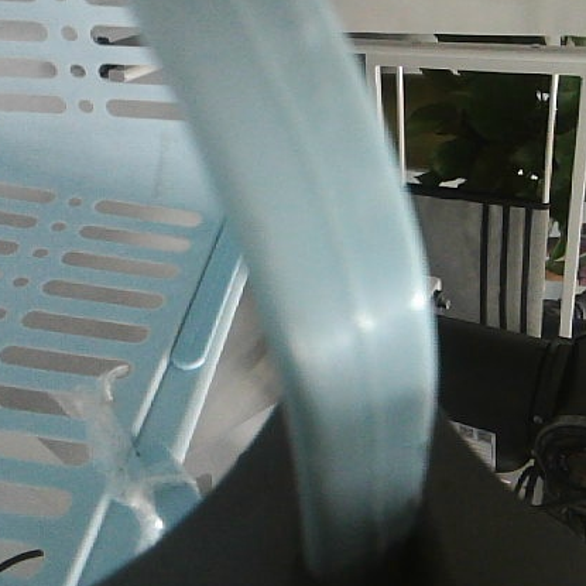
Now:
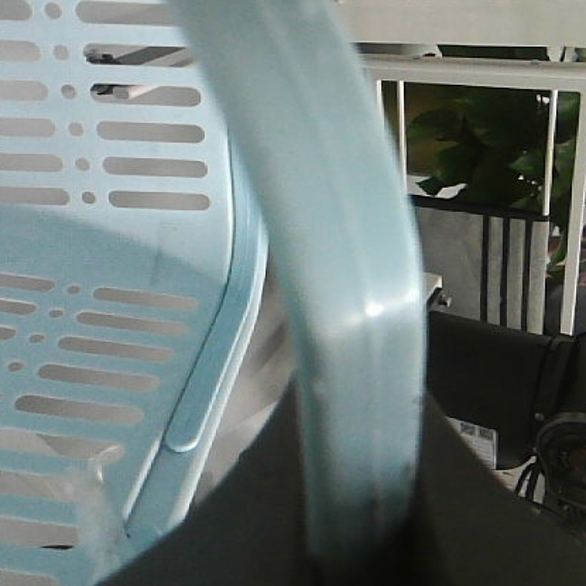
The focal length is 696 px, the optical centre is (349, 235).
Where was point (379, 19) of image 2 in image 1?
[378, 8]
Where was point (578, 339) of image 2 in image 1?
moved
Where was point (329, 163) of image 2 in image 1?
moved
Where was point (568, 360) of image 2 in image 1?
moved
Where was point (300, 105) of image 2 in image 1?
moved
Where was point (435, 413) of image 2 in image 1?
on the gripper
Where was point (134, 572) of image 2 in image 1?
on the gripper
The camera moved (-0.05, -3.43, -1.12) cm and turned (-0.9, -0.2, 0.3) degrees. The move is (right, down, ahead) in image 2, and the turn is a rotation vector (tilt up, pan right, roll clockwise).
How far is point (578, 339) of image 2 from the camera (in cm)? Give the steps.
Match in image 1: it moved, so can't triangulate
Depth ≈ 45.8 cm
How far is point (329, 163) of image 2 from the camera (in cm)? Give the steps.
Match in image 1: it moved, so can't triangulate
Depth ≈ 6.5 cm
